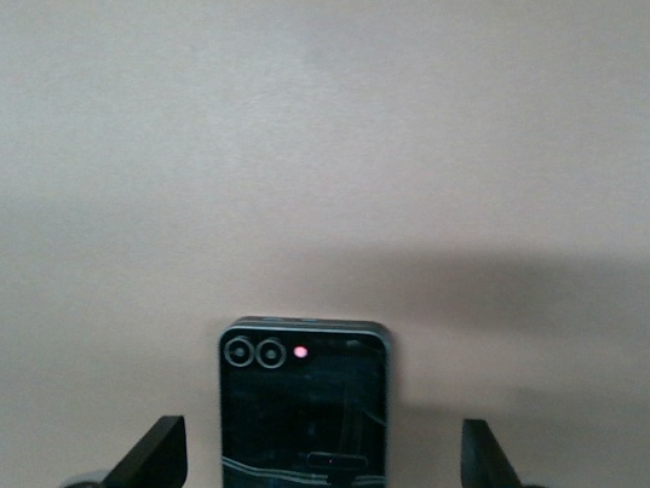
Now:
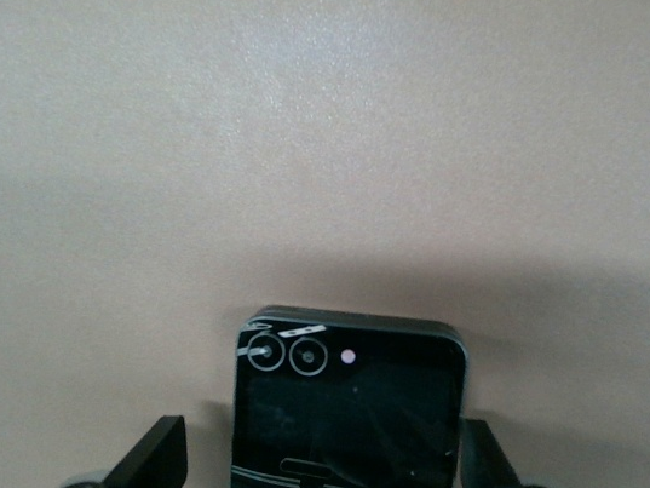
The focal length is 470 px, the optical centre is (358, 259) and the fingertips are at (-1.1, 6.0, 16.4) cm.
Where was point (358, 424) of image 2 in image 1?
[313, 403]
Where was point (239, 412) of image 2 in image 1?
[223, 398]
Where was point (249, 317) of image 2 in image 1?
[226, 326]
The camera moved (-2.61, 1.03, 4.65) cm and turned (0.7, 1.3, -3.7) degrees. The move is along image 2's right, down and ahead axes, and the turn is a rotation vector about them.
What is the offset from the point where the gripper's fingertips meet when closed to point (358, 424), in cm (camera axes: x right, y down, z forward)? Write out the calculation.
In image 1: (313, 403)
Lens distortion: small
With the camera's turn undone = (313, 403) rotated by (-0.7, -1.3, 3.7) degrees = (293, 406)
Parallax in x = 293 - 358 = -65 px
Pixels from centre = 293 - 358 = -65 px
Depth = (focal length * move right - pixels from centre * move ahead) / parallax = (470 * (-2.61) - (-65) * 4.65) / (-65) = (-1226.7 - (-302.25)) / (-65) = -924.45 / (-65) = 14.2 cm
Right of the camera = (x - centre x) * depth / focal length = (358 - 358) * 14.2 / 470 = 0.0 cm
Down from the camera = (y - centre y) * depth / focal length = (424 - 259) * 14.2 / 470 = 5.0 cm
Offset = (right, down, depth) - fingertips = (0.0, 5.0, 14.2) - (-1.1, 6.0, 16.4) = (1.1, -1.0, -2.2) cm
Between the fingers? maybe
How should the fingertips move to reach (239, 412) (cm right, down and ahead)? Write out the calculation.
In image 1: (223, 398)
Lens distortion: small
With the camera's turn undone = (223, 398) rotated by (-0.7, -1.3, 3.7) degrees = (202, 396)
Parallax in x = 202 - 239 = -37 px
Pixels from centre = 202 - 358 = -156 px
Depth = (focal length * move right - pixels from centre * move ahead) / parallax = (470 * (-2.61) - (-156) * 4.65) / (-37) = (-1226.7 - (-725.4)) / (-37) = -501.3 / (-37) = 13.5 cm
Right of the camera = (x - centre x) * depth / focal length = (239 - 358) * 13.5 / 470 = -3.4 cm
Down from the camera = (y - centre y) * depth / focal length = (412 - 259) * 13.5 / 470 = 4.4 cm
Offset = (right, down, depth) - fingertips = (-3.4, 4.4, 13.5) - (-1.1, 6.0, 16.4) = (-2.3, -1.6, -2.9) cm
Between the fingers? no
